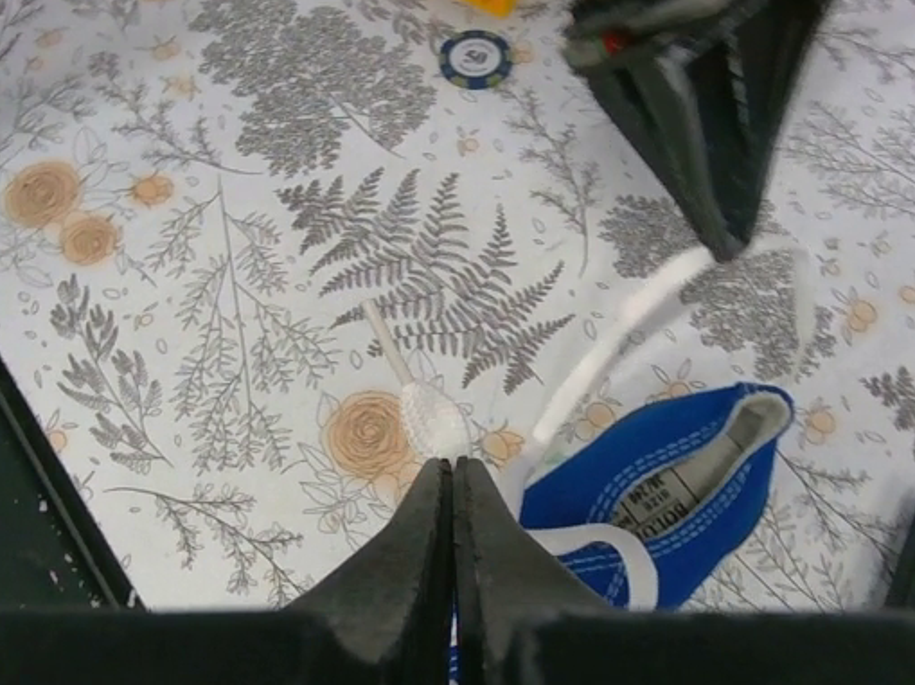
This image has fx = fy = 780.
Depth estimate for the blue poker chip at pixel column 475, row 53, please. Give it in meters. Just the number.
0.414

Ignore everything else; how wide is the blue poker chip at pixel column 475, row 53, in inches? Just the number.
1.5

